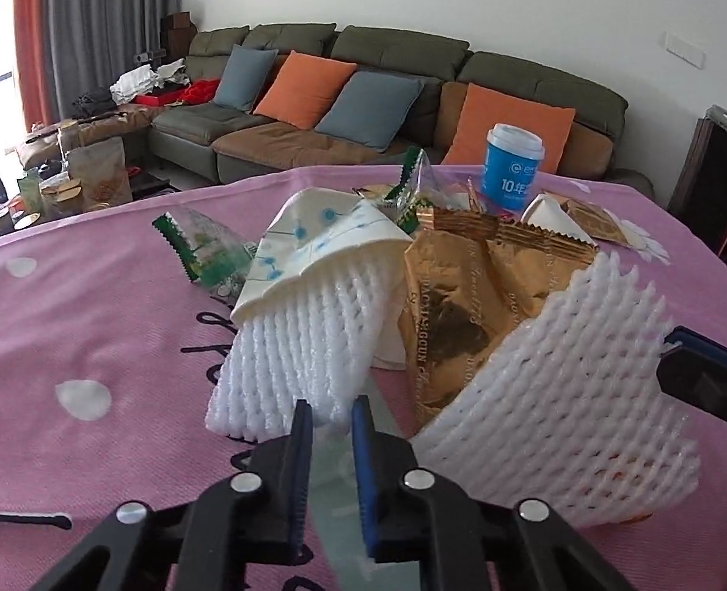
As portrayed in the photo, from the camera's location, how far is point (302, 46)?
1725 millimetres

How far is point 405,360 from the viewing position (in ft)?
0.542

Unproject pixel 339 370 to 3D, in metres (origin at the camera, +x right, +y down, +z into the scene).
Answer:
(-0.008, 0.026, 0.131)

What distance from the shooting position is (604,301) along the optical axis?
0.121 m

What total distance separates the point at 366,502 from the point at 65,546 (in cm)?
12.1

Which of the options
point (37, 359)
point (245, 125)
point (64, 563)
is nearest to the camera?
point (64, 563)

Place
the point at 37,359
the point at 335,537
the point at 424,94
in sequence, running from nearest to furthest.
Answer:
the point at 335,537 < the point at 37,359 < the point at 424,94

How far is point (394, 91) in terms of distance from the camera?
139.2 centimetres

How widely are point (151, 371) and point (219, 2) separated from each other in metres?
3.356

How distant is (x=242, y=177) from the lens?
147.2 cm

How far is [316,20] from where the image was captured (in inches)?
72.13

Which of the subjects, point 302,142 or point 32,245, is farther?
point 302,142

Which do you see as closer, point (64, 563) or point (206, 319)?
point (64, 563)

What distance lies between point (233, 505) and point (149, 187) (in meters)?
1.136

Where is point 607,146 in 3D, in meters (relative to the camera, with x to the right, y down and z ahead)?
(0.885, -0.536, 1.064)

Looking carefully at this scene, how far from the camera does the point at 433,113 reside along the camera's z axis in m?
1.431

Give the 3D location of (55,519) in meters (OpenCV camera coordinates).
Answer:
(-0.118, 0.087, 0.089)

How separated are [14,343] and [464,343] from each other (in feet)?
0.798

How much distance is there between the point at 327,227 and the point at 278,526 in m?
0.155

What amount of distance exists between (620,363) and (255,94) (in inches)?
83.07

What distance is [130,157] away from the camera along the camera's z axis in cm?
185.9

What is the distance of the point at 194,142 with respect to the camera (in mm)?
1591

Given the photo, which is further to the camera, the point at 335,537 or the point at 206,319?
the point at 206,319
